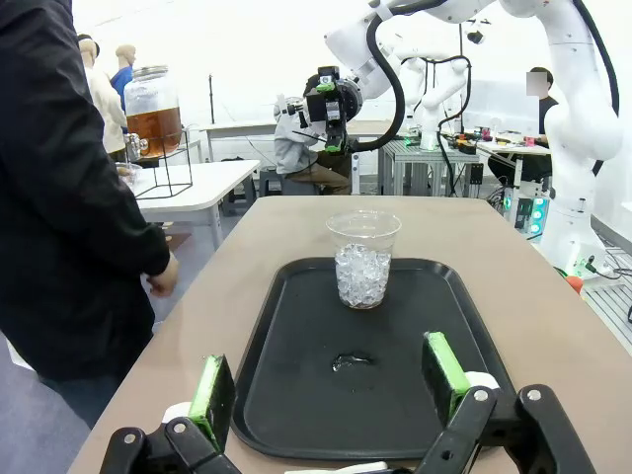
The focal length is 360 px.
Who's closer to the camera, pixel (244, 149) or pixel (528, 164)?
Pixel (528, 164)

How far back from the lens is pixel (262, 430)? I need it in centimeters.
28 cm

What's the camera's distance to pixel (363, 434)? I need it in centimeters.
28 cm

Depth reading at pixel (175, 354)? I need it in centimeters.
38 cm

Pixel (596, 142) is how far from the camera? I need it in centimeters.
55 cm

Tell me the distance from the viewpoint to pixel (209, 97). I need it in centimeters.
366 cm

